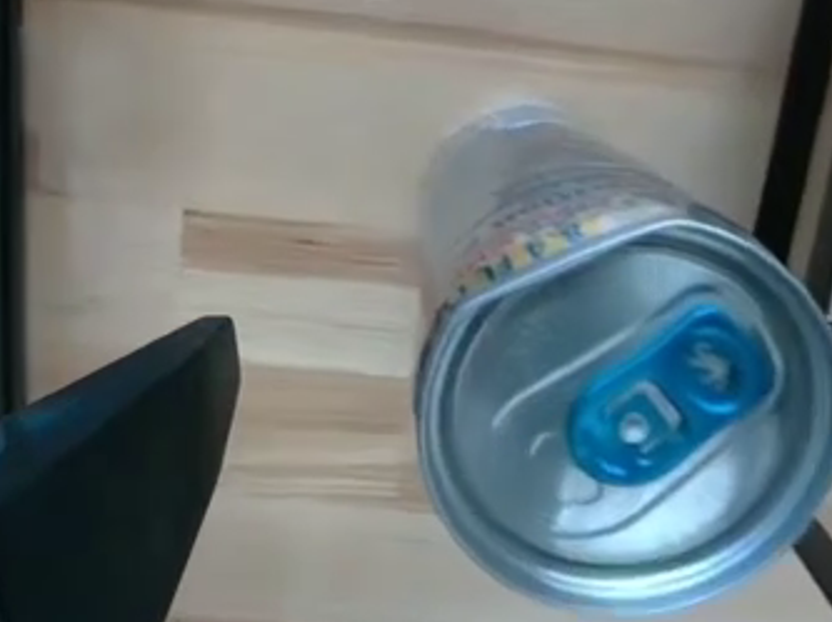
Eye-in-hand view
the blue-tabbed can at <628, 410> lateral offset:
1.1 cm to the right.
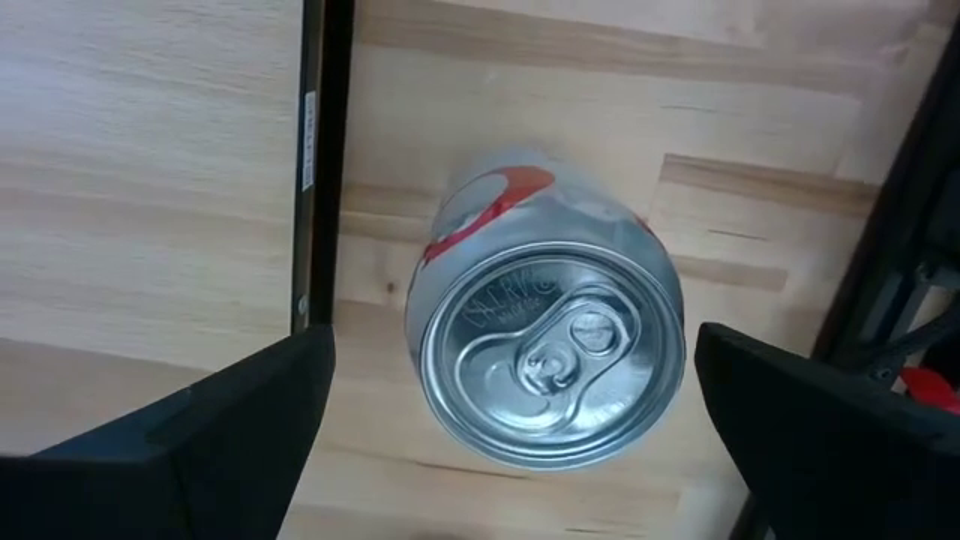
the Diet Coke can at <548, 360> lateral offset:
0.6 cm to the right.
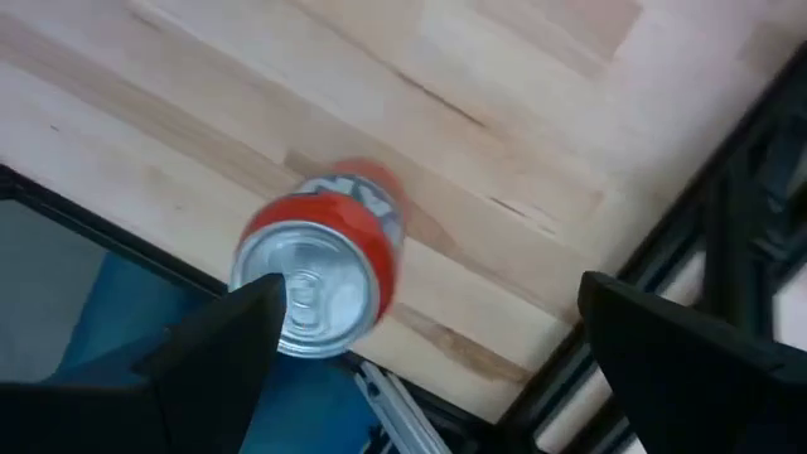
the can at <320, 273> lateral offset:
4.0 cm to the left.
